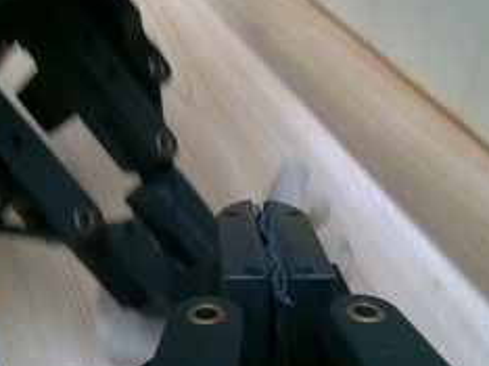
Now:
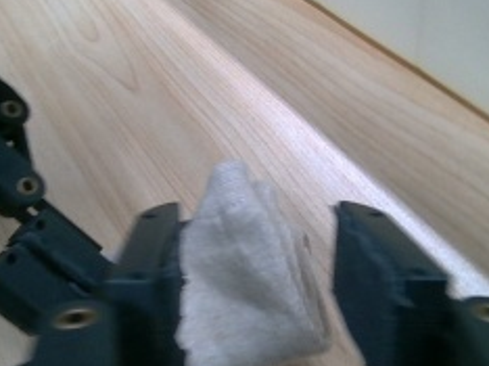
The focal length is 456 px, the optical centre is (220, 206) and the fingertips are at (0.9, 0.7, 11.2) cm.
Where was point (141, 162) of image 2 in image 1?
[191, 172]
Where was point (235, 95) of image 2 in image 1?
[283, 118]
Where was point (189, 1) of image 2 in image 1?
[247, 24]
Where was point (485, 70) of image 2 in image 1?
out of view
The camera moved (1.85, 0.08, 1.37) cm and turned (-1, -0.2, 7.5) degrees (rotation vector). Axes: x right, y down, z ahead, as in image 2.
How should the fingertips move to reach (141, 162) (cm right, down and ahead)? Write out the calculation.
In image 1: (191, 172)
Lens distortion: small
Without the rotation = (191, 172) rotated by (1, 0.2, -7.5) degrees = (188, 168)
Disparity in x = 188 - 141 = 47 px
Pixels from centre = 188 - 220 = -32 px
Depth = (focal length * move right - pixels from centre * move ahead) / disparity = (456 * 1.85 - (-32) * 1.37) / 47 = (843.6 - (-43.84)) / 47 = 887.44 / 47 = 18.9 cm
Right of the camera = (x - centre x) * depth / focal length = (141 - 220) * 18.9 / 456 = -3.3 cm
Down from the camera = (y - centre y) * depth / focal length = (162 - 206) * 18.9 / 456 = -1.8 cm
From the fingertips = (right, down, depth) - fingertips = (-3.3, -1.8, 18.9) - (0.9, 0.7, 11.2) = (-4.2, -2.5, 7.7) cm
Is that point where the fingertips would close? no
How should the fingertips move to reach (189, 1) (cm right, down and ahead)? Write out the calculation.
In image 1: (247, 24)
Lens distortion: small
Without the rotation = (247, 24) rotated by (1, 0.2, -7.5) degrees = (224, 13)
Disparity in x = 224 - 189 = 35 px
Pixels from centre = 224 - 220 = 4 px
Depth = (focal length * move right - pixels from centre * move ahead) / disparity = (456 * 1.85 - 4 * 1.37) / 35 = (843.6 - 5.48) / 35 = 838.12 / 35 = 23.9 cm
Right of the camera = (x - centre x) * depth / focal length = (189 - 220) * 23.9 / 456 = -1.6 cm
Down from the camera = (y - centre y) * depth / focal length = (1 - 206) * 23.9 / 456 = -10.7 cm
From the fingertips = (right, down, depth) - fingertips = (-1.6, -10.7, 23.9) - (0.9, 0.7, 11.2) = (-2.5, -11.4, 12.7) cm
Is that point where the fingertips would close? no
